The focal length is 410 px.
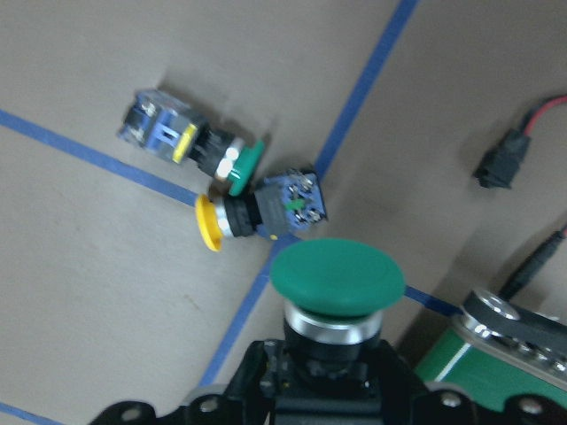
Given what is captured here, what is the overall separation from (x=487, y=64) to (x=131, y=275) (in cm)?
27.6

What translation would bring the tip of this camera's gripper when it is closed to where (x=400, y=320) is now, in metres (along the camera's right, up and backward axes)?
(0.074, -0.023, -0.150)

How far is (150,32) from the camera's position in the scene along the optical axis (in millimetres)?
245

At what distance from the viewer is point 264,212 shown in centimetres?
25.2

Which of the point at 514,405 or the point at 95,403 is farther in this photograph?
the point at 95,403

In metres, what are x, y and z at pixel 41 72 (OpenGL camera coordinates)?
(-0.150, 0.087, -0.251)

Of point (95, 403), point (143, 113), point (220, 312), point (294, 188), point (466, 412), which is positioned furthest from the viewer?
point (95, 403)

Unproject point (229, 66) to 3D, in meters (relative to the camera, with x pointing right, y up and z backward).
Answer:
(-0.035, 0.090, -0.252)

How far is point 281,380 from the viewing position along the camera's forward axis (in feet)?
0.412

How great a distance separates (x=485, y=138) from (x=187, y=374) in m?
0.279

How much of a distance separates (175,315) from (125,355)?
0.184 ft

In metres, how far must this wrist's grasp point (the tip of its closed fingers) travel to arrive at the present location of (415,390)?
0.052

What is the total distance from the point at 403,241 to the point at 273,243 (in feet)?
0.301

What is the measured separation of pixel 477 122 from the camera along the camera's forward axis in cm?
26.2

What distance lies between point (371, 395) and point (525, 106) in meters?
0.227

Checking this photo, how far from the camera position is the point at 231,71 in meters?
0.253

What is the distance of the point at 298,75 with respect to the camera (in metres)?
0.253

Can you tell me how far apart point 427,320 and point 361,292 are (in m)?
0.223

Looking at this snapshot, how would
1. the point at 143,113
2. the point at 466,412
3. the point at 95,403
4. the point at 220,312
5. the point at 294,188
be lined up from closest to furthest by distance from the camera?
the point at 466,412 < the point at 143,113 < the point at 294,188 < the point at 220,312 < the point at 95,403

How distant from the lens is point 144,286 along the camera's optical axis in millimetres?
301

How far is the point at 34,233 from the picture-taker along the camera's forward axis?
28.7cm

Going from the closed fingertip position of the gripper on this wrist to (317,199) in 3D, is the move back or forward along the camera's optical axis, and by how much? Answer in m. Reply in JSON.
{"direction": "forward", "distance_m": 0.091}

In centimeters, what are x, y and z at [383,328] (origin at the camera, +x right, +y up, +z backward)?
(7.4, -8.7, -31.3)

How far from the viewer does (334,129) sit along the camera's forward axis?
0.868 ft

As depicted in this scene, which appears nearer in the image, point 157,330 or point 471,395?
point 471,395

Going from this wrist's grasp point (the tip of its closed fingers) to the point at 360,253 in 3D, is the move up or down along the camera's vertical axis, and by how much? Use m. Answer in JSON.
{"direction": "up", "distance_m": 0.045}

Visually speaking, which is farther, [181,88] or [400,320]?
[400,320]
